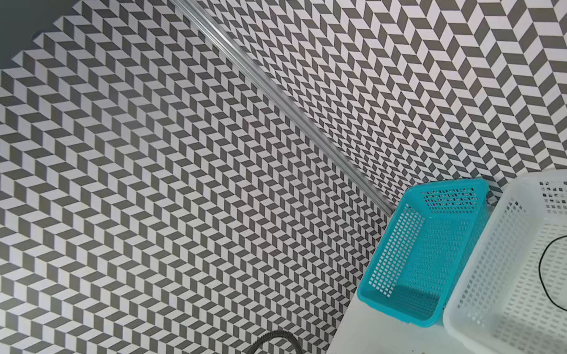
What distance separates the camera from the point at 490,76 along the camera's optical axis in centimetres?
41.9

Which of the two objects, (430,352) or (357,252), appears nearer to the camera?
(430,352)

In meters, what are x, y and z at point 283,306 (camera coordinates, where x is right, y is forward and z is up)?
(0.004, 0.834, -0.375)

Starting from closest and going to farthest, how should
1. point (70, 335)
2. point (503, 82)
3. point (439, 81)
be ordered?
point (503, 82)
point (439, 81)
point (70, 335)

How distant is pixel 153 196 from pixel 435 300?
0.710 meters

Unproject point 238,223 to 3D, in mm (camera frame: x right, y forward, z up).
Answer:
(-116, 800, -127)

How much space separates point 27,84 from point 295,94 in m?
0.544

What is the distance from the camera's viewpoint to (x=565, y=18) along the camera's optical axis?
1.017 feet

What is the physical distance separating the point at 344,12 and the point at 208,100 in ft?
1.339

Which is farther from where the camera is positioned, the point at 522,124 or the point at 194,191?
the point at 194,191

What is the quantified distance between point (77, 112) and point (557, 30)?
33.23 inches

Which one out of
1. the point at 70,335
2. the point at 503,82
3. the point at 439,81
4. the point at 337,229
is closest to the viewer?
the point at 503,82

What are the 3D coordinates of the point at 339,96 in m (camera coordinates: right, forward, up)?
(0.145, 0.700, 0.180)

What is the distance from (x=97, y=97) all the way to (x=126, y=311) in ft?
1.461

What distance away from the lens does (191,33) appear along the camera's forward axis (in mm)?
785

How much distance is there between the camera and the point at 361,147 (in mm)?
820

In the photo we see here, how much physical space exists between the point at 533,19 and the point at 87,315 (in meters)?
0.934

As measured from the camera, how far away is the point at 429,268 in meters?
0.667

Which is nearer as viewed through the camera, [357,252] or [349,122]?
[349,122]

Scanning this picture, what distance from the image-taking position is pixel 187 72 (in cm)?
77.5

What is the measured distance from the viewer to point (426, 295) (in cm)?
62.9

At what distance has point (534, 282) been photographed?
17.70 inches

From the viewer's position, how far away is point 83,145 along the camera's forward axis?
2.258 ft
